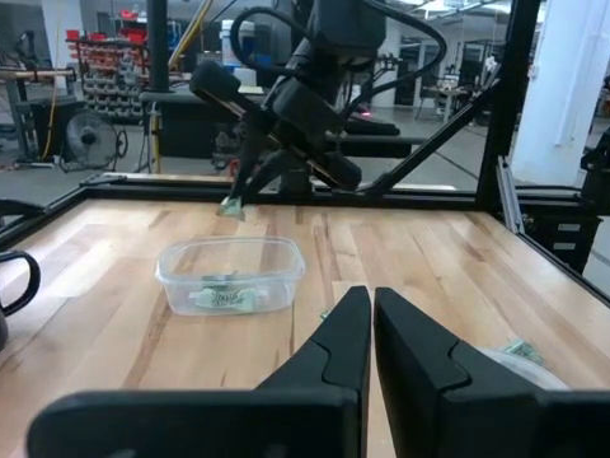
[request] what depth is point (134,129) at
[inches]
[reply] 147.6 inches.
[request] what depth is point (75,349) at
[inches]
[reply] 13.3 inches.
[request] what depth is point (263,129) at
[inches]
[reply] 15.4 inches.
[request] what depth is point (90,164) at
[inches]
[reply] 127.5 inches.
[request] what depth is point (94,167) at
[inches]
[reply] 128.1 inches.
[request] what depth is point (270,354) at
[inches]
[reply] 13.3 inches.
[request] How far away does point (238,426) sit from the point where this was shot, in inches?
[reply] 1.4 inches.
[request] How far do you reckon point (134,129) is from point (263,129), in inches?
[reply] 147.5 inches.
